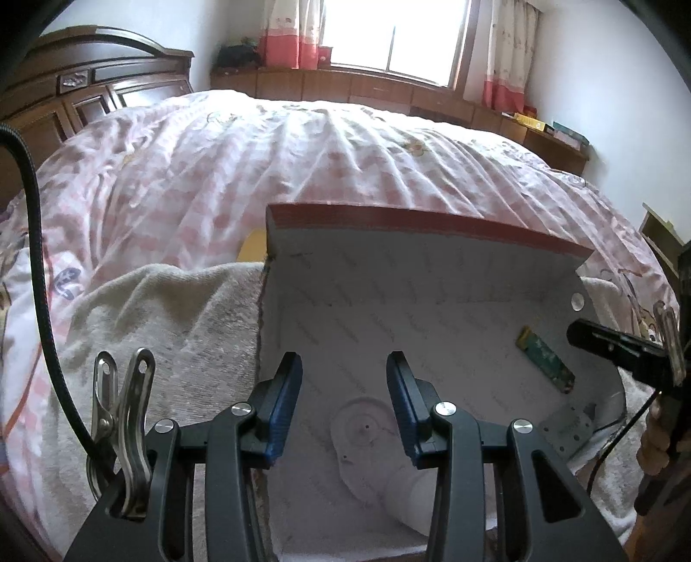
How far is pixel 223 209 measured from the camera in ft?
0.89

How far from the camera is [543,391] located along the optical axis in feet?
0.56

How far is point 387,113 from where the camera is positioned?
1.01 meters

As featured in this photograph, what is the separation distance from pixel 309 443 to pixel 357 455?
2.9 cm

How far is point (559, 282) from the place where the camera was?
8.04 inches

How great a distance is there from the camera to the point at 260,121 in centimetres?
43.3

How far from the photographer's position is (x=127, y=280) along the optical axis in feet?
0.58

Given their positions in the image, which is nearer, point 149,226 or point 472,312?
point 472,312

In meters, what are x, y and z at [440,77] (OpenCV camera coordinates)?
(0.967, -2.192, 1.943)

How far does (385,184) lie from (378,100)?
2.03 meters

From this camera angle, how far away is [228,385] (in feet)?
0.49

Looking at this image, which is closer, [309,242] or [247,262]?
[309,242]

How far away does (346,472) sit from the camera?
0.421 feet

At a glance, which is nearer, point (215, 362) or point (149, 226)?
point (215, 362)

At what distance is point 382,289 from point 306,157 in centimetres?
25.5

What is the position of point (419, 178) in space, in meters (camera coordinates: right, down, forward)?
(0.102, -0.156, 0.336)
